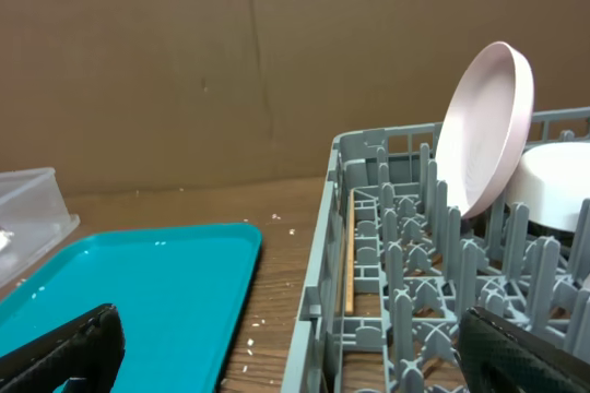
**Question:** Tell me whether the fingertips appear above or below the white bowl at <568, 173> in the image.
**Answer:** The fingertips appear below the white bowl at <568, 173> in the image.

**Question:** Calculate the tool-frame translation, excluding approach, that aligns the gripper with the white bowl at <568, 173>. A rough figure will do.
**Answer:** Move the gripper 25 cm right and 4 cm down.

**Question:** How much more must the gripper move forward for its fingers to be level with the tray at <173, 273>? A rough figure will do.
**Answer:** 29 cm along the approach axis.

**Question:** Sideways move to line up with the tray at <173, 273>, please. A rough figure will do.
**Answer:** 15 cm left.

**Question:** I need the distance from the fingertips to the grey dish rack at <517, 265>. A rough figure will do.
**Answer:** 30 cm in a straight line.

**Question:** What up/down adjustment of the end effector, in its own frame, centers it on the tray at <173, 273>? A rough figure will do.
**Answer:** The up/down move of the end effector in its own frame that lines it up with the tray at <173, 273> is 20 cm down.

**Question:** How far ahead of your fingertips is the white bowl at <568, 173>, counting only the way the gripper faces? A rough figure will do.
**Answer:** Looks like 23 cm.

